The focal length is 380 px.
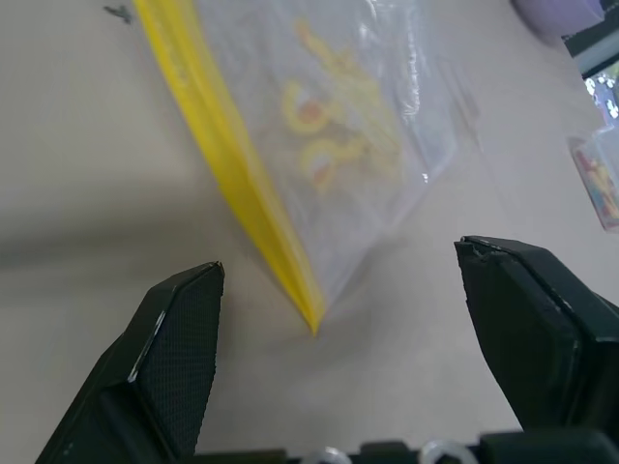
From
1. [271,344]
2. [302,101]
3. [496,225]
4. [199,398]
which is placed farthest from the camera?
[496,225]

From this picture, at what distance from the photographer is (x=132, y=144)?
0.351ft

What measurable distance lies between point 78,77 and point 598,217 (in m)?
0.38

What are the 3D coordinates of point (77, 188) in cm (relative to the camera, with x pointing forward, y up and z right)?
(9.5, 1.1, -5.7)

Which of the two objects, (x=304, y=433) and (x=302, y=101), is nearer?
(x=304, y=433)

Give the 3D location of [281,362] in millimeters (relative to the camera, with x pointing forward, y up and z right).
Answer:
(109, -38, -6)

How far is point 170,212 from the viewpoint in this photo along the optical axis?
10.6 centimetres

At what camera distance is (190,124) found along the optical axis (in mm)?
118

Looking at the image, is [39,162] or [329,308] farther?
[329,308]

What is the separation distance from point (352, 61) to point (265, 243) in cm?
10.6

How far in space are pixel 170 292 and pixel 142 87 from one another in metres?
0.07

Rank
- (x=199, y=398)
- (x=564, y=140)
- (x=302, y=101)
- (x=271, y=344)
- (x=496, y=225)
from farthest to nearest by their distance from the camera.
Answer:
(x=564, y=140), (x=496, y=225), (x=302, y=101), (x=271, y=344), (x=199, y=398)

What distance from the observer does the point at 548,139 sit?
1.052ft

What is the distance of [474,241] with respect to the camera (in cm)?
9.2

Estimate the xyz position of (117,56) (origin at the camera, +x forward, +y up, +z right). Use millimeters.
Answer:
(113, 52, -56)

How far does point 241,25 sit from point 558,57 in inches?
17.60

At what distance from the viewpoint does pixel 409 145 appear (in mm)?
182

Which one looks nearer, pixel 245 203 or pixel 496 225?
pixel 245 203

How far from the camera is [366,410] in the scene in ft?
0.39

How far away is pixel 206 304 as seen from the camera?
0.09 m

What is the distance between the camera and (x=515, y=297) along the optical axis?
2.79 inches

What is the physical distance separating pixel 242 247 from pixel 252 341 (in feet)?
0.09
